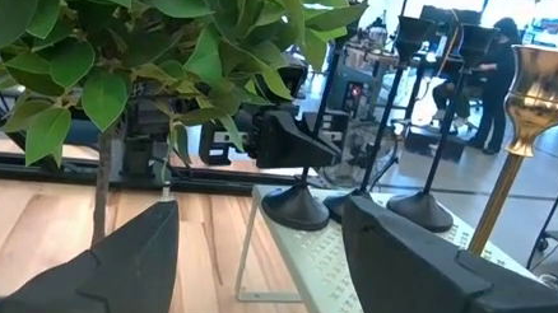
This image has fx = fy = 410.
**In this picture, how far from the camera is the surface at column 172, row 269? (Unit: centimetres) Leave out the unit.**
9.2

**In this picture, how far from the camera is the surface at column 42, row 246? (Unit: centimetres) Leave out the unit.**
51.4

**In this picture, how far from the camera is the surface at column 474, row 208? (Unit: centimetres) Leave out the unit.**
325.7

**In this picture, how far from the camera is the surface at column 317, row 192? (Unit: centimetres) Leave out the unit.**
48.6

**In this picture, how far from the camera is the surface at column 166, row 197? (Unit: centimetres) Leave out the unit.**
71.1

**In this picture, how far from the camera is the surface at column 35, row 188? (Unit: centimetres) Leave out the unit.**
64.6

